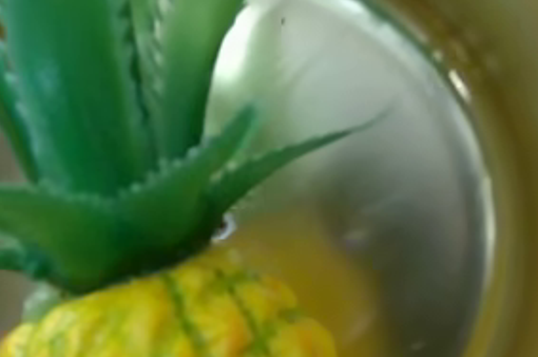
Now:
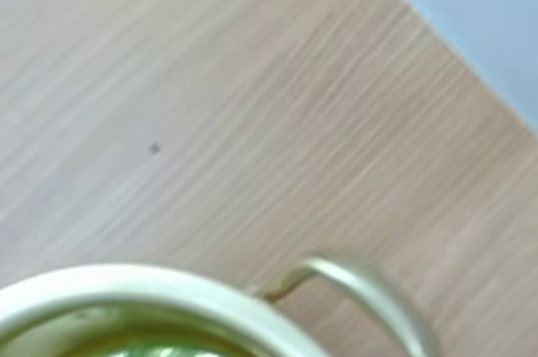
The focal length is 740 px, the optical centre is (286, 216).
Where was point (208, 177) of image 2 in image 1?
out of view
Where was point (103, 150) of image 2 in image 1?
out of view
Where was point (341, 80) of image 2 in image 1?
out of view
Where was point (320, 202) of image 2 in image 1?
out of view
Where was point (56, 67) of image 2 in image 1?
out of view
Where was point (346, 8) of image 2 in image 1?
out of view
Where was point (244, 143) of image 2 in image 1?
out of view
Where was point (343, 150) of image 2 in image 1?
out of view
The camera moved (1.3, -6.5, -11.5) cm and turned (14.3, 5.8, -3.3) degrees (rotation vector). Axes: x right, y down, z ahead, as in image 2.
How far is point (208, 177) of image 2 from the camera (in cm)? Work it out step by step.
Same point in image 1: out of view, so can't triangulate
Depth by eye ≈ 29.3 cm
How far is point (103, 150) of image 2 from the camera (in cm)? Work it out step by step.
Same point in image 1: out of view, so can't triangulate
Depth by eye ≈ 29.7 cm
